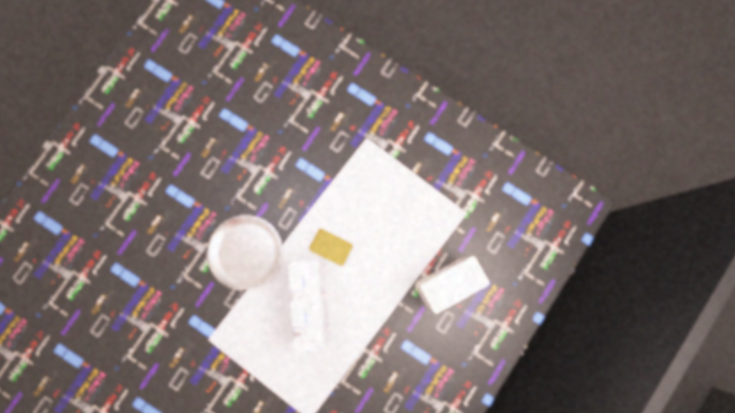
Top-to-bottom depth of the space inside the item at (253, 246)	1.0cm
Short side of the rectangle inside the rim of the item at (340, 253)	4.9cm
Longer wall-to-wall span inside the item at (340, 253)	7.8cm
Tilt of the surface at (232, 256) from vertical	90 deg
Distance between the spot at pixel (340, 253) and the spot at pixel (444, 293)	28.0cm
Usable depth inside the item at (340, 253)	0.8cm
